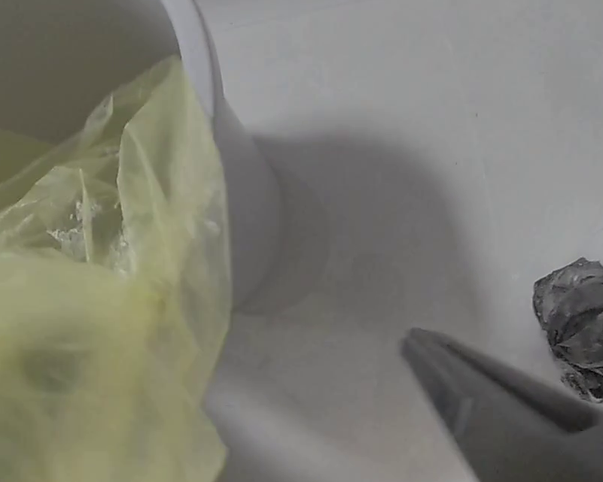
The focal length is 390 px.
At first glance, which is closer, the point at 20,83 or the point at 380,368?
the point at 20,83

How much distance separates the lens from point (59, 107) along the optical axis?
0.232 metres

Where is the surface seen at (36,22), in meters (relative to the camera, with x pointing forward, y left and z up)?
(0.167, 0.152, 0.120)

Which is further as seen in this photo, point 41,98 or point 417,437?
point 417,437

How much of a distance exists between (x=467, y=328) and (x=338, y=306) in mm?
108

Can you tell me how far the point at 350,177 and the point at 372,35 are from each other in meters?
0.144

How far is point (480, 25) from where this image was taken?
0.328 m

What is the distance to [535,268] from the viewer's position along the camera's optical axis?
313mm

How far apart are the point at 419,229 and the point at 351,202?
61mm

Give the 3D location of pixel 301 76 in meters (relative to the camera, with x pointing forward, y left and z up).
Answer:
(0.352, -0.003, 0.156)

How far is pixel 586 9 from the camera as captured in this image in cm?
31.2

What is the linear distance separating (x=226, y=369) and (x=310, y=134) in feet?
0.733

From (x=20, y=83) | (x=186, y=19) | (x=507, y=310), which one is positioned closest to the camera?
(x=186, y=19)

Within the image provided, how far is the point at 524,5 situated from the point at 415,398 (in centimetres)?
37.7

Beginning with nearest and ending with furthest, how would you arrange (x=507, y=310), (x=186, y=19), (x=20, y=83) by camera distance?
(x=186, y=19)
(x=20, y=83)
(x=507, y=310)

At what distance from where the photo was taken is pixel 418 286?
0.327 metres

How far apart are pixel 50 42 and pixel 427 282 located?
329mm

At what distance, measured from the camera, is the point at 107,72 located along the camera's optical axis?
0.716 ft

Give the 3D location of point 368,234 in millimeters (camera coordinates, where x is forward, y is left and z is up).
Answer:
(335, -57, 5)

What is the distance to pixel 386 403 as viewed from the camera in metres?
0.325

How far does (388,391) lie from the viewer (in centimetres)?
32.6

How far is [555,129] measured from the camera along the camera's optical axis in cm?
31.5
